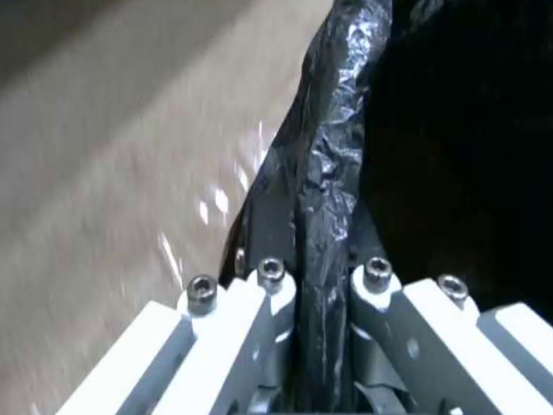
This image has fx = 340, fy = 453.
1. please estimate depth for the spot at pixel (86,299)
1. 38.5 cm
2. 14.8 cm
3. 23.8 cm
1
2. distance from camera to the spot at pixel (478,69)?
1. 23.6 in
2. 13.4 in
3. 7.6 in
3
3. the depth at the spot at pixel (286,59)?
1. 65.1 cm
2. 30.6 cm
1
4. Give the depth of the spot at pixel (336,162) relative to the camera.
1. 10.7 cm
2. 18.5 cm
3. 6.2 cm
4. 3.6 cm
1
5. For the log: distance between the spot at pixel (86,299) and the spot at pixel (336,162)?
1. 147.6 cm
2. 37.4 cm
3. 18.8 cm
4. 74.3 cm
2
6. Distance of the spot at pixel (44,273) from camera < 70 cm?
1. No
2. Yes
2
